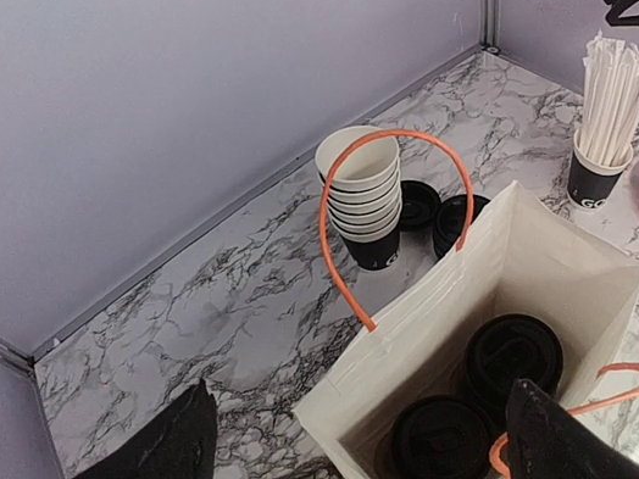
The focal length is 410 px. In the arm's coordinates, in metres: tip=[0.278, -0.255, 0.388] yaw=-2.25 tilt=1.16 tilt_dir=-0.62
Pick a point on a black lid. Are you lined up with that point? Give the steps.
Black lid: at (442, 439)
Spot straight below the gripper: (404, 464)
Error right in the image: about 0.031 m
Error up in the image: about 0.020 m
Image right, in the arm's axes = (cos(yaw), sin(yaw)) = (cos(-2.25), sin(-2.25)) = (-0.628, -0.778)
Image up, in the arm's axes = (-sin(yaw), cos(yaw)) = (0.778, -0.628)
Move = error right * image right + error up * image up = 0.031 * (-0.628, -0.778) + 0.020 * (0.778, -0.628) = (-0.004, -0.037) m
Goal = tip + move = (0.278, -0.255) + (-0.004, -0.037) = (0.274, -0.292) m
Length of the move = sqrt((-0.004)^2 + (-0.037)^2) = 0.037 m
Lined up (within 0.02 m)? 0.037 >= 0.02, so no
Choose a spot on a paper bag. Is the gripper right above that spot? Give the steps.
Paper bag: at (526, 262)
Spot straight below the gripper: (404, 464)
Error right in the image: about 0.110 m
Error up in the image: about 0.142 m
Image right, in the arm's axes = (cos(yaw), sin(yaw)) = (cos(-2.25), sin(-2.25)) = (-0.628, -0.778)
Image up, in the arm's axes = (-sin(yaw), cos(yaw)) = (0.778, -0.628)
Move = error right * image right + error up * image up = 0.110 * (-0.628, -0.778) + 0.142 * (0.778, -0.628) = (0.041, -0.175) m
Goal = tip + move = (0.278, -0.255) + (0.041, -0.175) = (0.319, -0.430) m
Length of the move = sqrt(0.041^2 + (-0.175)^2) = 0.180 m
Lined up (within 0.02 m)? 0.180 >= 0.02, so no
